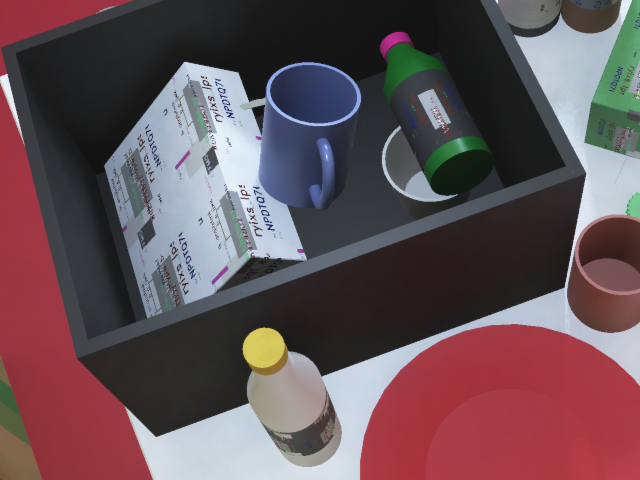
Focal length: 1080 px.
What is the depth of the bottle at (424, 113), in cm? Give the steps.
Actual span ≈ 5.7 cm
Edge pixels: (400, 126), (459, 97)
Span in pixels = √((459 − 400)² + (126 − 97)²) = 66 px
Depth = focal length × actual span / span in pixels = 1080 × 5.7 / 66 = 93.3 cm
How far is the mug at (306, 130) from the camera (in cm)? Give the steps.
Actual span ≈ 12.2 cm
Edge pixels: (293, 206), (319, 63)
Span in pixels = √((319 − 293)² + (206 − 63)²) = 145 px
Depth = focal length × actual span / span in pixels = 1080 × 12.2 / 145 = 90.9 cm
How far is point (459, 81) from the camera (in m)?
1.078
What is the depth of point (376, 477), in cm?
93.2
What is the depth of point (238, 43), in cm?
100.8
